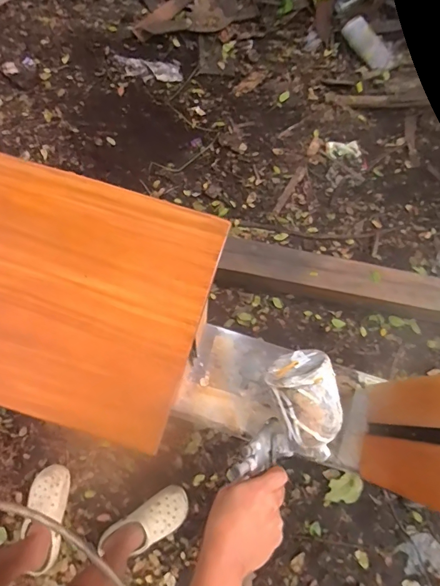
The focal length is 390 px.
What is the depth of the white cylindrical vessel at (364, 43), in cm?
156.7
